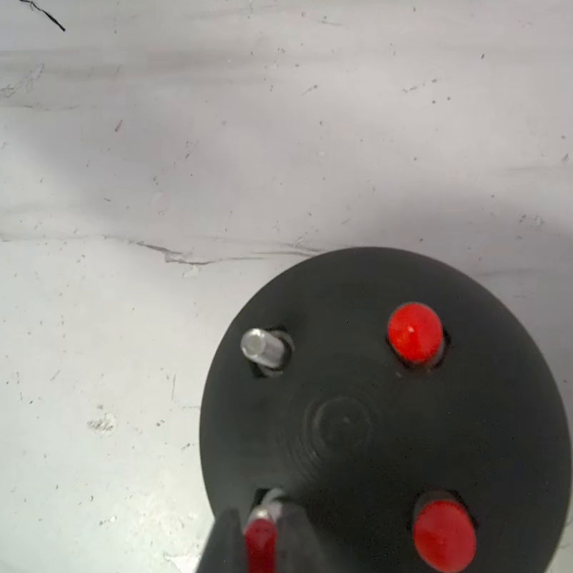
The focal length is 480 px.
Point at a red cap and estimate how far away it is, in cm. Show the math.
Position in the image: (446, 536)
Endpoints: (415, 548), (472, 525)
Span in pixels = sqrt((472 - 415)^2 + (548 - 525)^2) = 61 px
Actual span ≈ 1.2 cm
Distance = focal length * actual span / span in pixels = 480 * 1.2 / 61 = 9.4 cm
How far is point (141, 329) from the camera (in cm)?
28.1
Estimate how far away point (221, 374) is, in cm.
14.7
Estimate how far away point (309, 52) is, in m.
0.296
